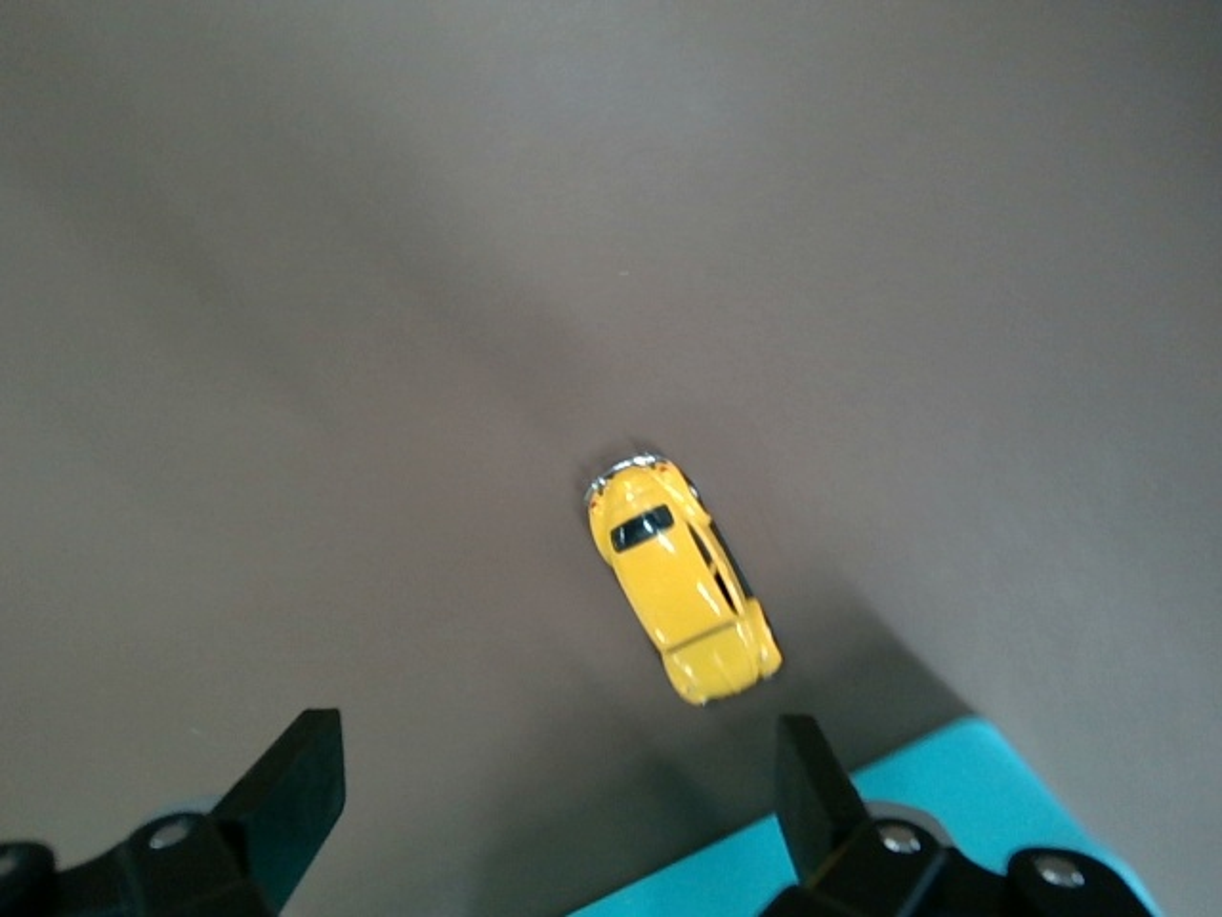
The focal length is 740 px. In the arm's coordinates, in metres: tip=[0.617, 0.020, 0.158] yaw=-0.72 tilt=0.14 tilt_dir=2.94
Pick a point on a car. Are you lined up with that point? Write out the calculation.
Car: at (682, 602)
Where the gripper would land: (625, 552)
Gap right in the picture ≈ 0.022 m
Gap up in the picture ≈ -0.019 m
Picture right, in the arm's axes = (cos(yaw), sin(yaw)) = (cos(-0.72), sin(-0.72)) = (0.752, -0.659)
Picture up, in the arm's axes = (-sin(yaw), cos(yaw)) = (0.659, 0.752)
Move = gap right * picture right + gap up * picture up = 0.022 * (0.752, -0.659) + (-0.019) * (0.659, 0.752) = (0.004, -0.029) m
Target = tip + move = (0.617, 0.020) + (0.004, -0.029) = (0.621, -0.009) m
Length of the move = sqrt(0.004^2 + (-0.029)^2) = 0.029 m
Lined up (within 0.02 m)? 0.029 >= 0.02, so no
